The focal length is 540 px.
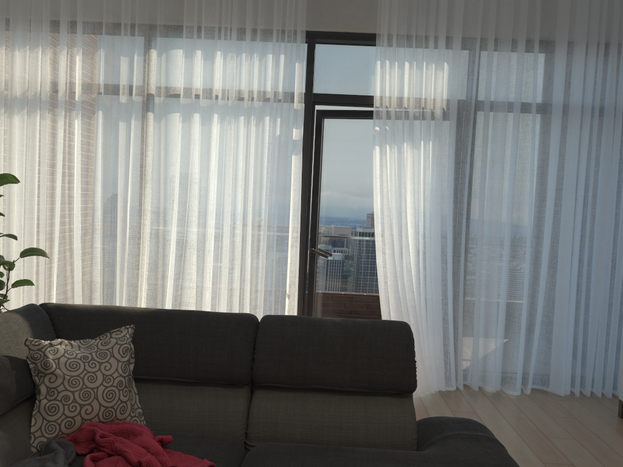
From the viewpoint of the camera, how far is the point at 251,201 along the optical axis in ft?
12.2

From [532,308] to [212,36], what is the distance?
289 cm

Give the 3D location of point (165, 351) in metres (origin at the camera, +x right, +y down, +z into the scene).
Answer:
(-0.57, 0.46, 2.13)

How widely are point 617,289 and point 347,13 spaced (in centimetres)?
268

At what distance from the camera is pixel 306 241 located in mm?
3987

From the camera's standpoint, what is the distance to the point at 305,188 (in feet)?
12.9

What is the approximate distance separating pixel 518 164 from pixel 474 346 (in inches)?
51.1

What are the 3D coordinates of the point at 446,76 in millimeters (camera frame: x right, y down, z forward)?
(934, -1086, 3739)

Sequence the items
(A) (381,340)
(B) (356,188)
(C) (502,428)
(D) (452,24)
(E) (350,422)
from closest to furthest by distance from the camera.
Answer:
(E) (350,422) → (A) (381,340) → (C) (502,428) → (D) (452,24) → (B) (356,188)

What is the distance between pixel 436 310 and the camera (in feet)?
12.0

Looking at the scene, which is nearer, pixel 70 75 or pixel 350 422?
pixel 350 422

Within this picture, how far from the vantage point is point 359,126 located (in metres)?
4.12

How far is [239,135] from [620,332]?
3.00 m

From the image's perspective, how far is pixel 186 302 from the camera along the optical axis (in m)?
3.89

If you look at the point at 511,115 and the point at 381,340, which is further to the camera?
the point at 511,115

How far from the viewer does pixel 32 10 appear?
12.1 ft

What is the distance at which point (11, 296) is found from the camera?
3807 millimetres

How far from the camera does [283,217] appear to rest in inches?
147

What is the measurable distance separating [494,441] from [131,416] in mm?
1351

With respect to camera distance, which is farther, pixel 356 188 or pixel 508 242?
pixel 356 188

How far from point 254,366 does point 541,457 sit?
1688 mm

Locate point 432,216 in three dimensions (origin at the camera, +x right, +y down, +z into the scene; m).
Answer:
(0.83, -0.11, 3.68)

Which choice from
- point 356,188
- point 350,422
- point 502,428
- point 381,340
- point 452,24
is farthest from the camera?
point 356,188
